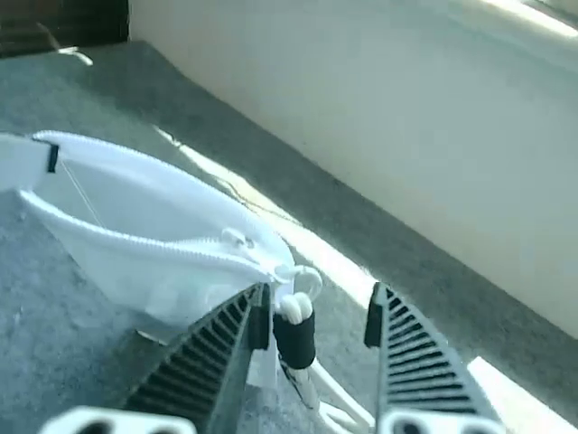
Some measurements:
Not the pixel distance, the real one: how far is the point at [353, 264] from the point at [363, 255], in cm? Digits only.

2.1

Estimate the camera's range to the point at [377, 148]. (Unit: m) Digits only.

0.499

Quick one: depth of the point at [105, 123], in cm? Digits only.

51.5

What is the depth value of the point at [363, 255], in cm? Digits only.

46.2

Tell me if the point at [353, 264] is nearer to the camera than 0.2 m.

no

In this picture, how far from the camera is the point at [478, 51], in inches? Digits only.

15.0

